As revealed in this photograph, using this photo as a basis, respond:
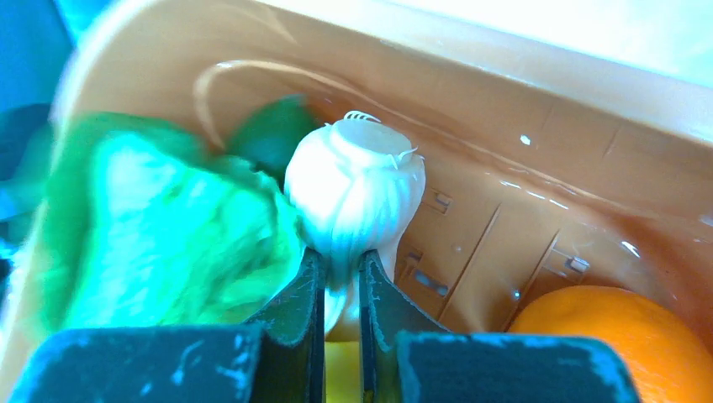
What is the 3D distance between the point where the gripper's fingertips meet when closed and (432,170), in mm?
107

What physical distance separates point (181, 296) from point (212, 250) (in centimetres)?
2.2

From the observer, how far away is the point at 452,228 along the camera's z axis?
0.739 ft

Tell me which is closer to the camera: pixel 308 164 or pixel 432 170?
pixel 308 164

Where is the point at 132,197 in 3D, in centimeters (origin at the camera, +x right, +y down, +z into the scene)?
(-8.4, -0.2, 13.5)

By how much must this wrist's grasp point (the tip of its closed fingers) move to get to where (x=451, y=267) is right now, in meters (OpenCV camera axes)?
(0.063, 0.019, 0.075)

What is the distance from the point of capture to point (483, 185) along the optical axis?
22.0 cm

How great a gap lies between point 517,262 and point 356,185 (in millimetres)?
136

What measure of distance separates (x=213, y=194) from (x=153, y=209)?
0.024m

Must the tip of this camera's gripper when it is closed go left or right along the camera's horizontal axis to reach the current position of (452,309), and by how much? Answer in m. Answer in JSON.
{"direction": "right", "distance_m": 0.063}

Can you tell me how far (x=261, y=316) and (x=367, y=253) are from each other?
0.057m

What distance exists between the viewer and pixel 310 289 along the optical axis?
0.320 feet

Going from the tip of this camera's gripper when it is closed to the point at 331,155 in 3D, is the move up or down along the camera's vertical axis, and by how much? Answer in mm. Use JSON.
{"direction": "up", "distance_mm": 36}

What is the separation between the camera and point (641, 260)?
0.608ft

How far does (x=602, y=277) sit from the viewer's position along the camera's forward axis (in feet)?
0.627

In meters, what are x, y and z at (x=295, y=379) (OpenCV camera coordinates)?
(-0.008, 0.024, 0.049)

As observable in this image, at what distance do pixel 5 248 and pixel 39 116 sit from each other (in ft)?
0.204

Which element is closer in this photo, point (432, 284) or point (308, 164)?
point (308, 164)

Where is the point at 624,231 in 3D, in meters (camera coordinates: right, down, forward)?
(0.141, 0.014, 0.190)

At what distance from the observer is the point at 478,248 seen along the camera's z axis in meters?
0.219

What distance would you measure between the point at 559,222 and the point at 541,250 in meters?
0.018

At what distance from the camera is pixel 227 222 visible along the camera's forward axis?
0.440 feet

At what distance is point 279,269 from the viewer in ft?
0.453

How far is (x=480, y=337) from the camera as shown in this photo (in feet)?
0.113

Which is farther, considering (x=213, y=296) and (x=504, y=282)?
(x=504, y=282)
